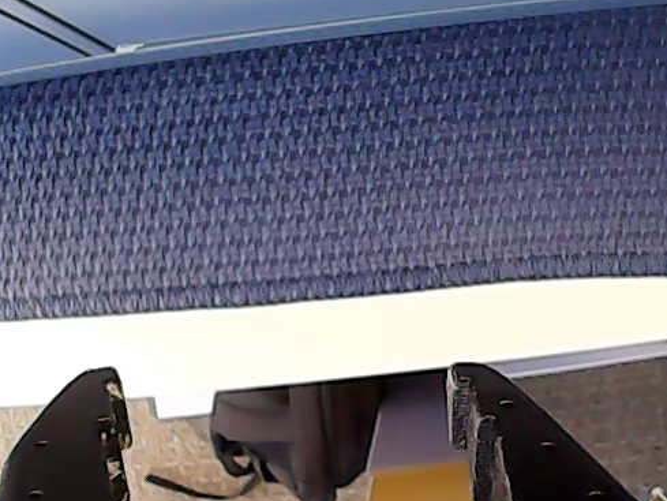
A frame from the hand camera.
Input: How far from pixel (x=422, y=59) is pixel (x=663, y=139), in cm?
Output: Roughly 7.2 cm
Input: i need the depth for pixel (x=599, y=261)
Report lengths in cm.
Output: Roughly 25.3 cm
Input: How far does pixel (x=538, y=258) lie from the point of view of this shot, in cm?
Output: Roughly 25.5 cm
Input: Find the distance between pixel (x=93, y=193) and the camera. Report lengths in cm.
Output: Roughly 26.2 cm
Input: What's the range from the camera to pixel (x=663, y=139), in cm?
Output: Roughly 24.6 cm
Input: Is the gap between the camera and pixel (x=62, y=107) smaller than 18 cm? True or false?
Output: False
Input: What is the depth value of pixel (x=348, y=73), in cm?
Output: Roughly 25.5 cm
